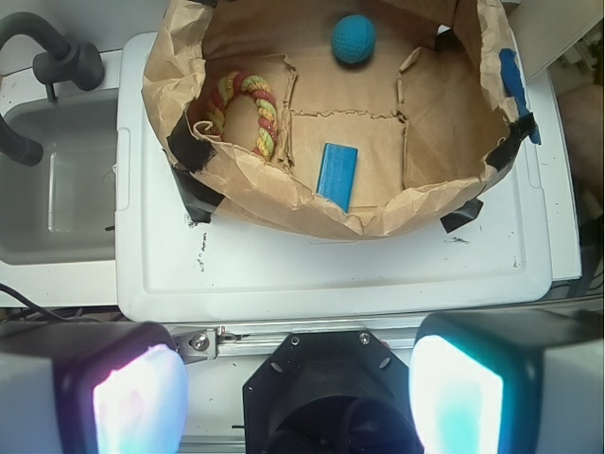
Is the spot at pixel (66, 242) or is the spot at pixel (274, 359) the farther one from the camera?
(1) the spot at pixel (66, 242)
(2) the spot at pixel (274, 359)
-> 1
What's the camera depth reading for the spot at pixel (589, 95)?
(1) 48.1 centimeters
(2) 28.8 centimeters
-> 2
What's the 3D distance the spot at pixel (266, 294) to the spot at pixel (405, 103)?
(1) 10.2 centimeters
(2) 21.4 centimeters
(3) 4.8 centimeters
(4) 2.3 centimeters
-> 2
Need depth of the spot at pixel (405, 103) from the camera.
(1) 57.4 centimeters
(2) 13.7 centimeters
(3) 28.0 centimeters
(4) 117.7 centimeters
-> 3
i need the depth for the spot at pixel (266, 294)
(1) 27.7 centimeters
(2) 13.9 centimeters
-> 1
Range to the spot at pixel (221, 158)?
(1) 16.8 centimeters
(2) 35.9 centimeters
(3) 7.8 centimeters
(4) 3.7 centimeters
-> 1
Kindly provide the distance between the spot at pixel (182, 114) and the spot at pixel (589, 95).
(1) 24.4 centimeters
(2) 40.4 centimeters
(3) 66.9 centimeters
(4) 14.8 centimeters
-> 2
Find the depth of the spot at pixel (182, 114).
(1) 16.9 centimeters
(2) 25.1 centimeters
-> 1
